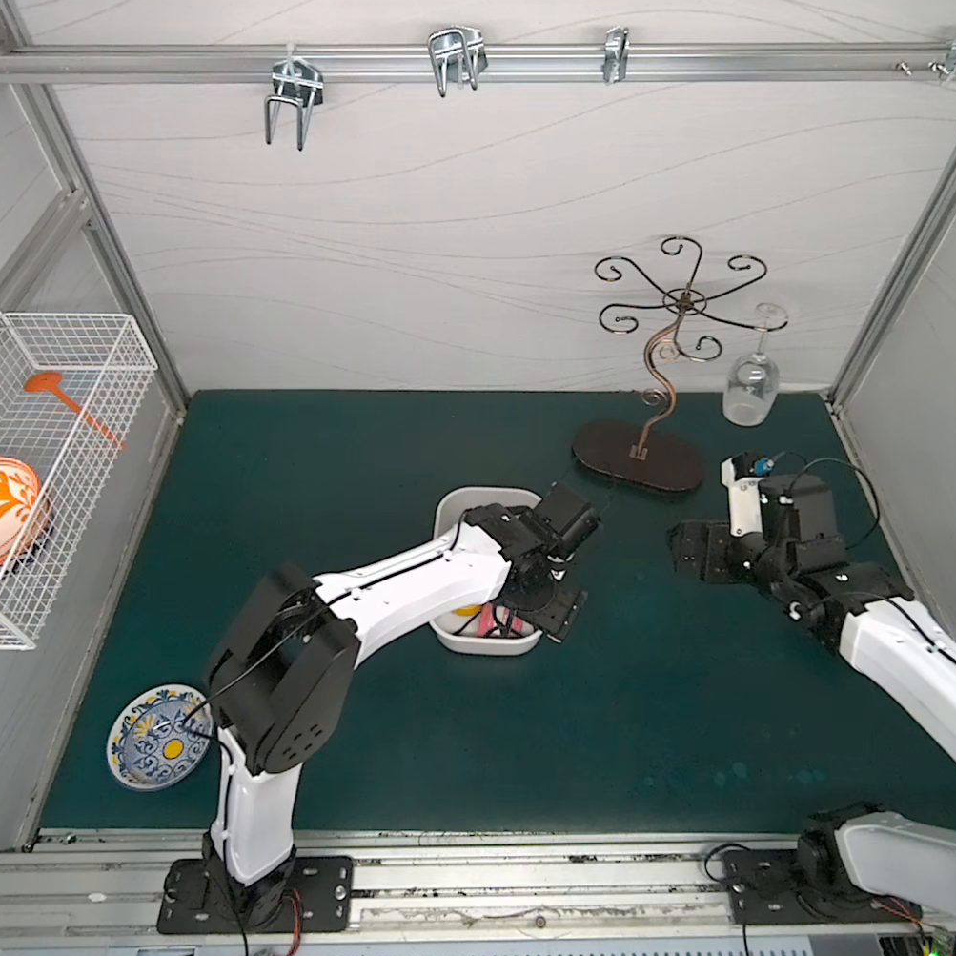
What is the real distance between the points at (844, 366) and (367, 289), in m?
0.832
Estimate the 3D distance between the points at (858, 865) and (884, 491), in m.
0.706
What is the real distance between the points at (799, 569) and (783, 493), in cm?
7.2
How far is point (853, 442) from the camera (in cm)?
124.2
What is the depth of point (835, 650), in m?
0.598
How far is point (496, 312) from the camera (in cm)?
113.2
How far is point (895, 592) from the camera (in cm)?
58.9
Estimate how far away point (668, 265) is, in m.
0.949
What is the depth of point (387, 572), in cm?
55.0
